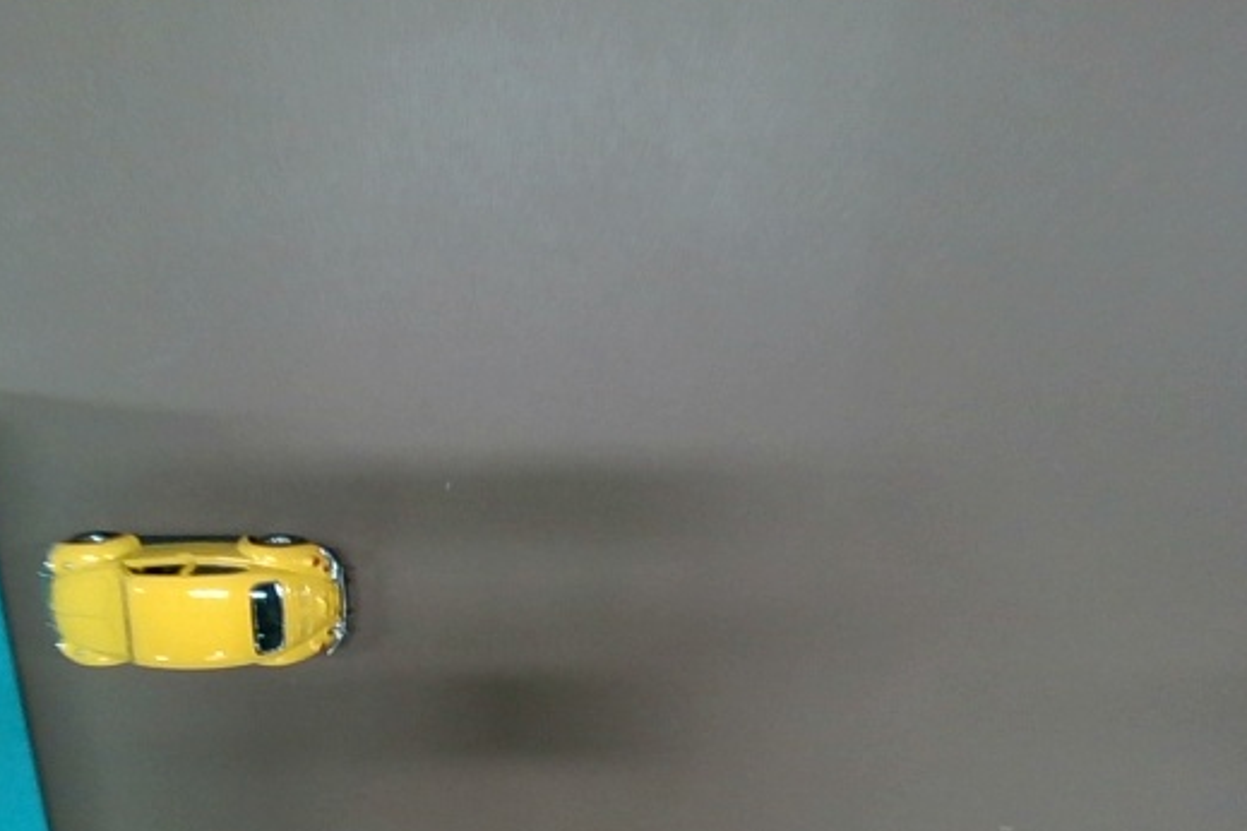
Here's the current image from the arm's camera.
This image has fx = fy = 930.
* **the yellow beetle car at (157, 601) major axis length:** 10.3 centimeters
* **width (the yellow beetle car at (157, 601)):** 4.7 centimeters
